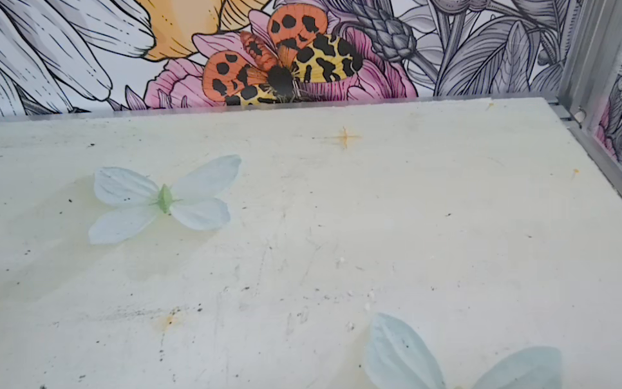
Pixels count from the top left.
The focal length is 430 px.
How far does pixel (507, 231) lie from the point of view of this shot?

0.276 metres

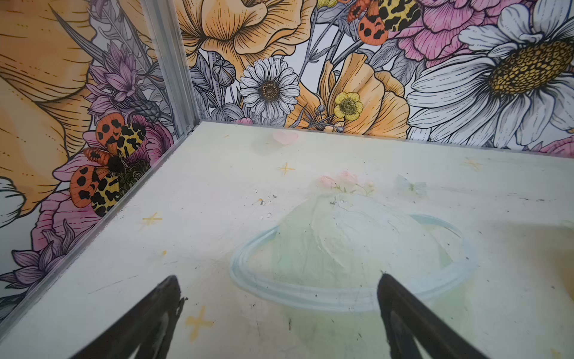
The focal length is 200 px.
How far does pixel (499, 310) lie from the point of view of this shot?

0.186 metres

